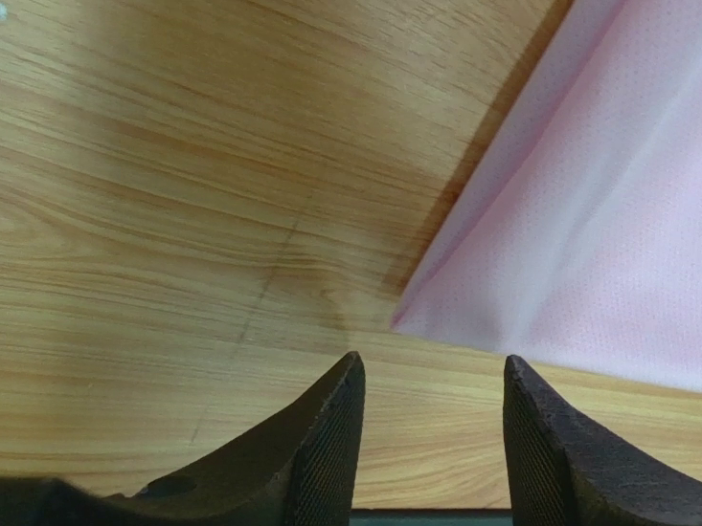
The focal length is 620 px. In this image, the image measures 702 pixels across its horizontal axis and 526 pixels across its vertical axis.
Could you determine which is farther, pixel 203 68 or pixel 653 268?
pixel 653 268

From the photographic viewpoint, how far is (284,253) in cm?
13.7

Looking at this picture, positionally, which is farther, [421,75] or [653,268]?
[653,268]

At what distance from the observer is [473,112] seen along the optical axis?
12.7cm

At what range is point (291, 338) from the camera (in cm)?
15.1

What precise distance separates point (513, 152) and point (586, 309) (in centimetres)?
5.9

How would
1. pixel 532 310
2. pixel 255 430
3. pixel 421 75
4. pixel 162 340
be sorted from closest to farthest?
pixel 255 430
pixel 421 75
pixel 162 340
pixel 532 310

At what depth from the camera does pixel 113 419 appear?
0.154 metres

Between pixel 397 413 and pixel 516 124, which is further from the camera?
pixel 397 413

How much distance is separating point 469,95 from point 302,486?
0.270 ft

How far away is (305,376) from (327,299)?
0.081ft

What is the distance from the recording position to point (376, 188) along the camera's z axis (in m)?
0.132

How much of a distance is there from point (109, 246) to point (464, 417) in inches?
4.40

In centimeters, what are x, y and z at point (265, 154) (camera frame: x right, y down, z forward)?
(-1.6, -2.1, 12.3)

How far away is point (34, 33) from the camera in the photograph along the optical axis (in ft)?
0.341

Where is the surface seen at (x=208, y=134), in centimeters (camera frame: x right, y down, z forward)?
(-2.5, -2.3, 11.9)

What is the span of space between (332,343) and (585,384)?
0.089 m

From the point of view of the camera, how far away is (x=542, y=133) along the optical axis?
0.133 meters

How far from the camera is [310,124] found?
0.122m

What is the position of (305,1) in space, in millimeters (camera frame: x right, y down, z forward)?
(-7, -44, 108)

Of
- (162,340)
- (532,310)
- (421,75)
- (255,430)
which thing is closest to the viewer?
(255,430)

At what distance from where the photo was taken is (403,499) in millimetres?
204

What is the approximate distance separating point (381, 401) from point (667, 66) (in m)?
0.110
